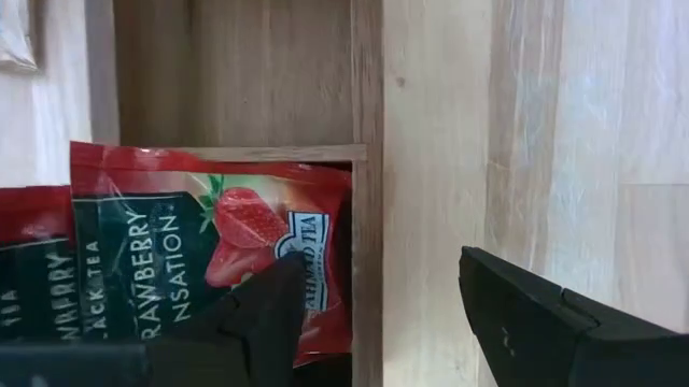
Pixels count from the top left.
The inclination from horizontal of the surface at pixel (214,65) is 1°.
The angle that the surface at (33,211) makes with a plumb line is 44°.
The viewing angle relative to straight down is 9°.
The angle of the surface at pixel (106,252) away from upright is 58°.
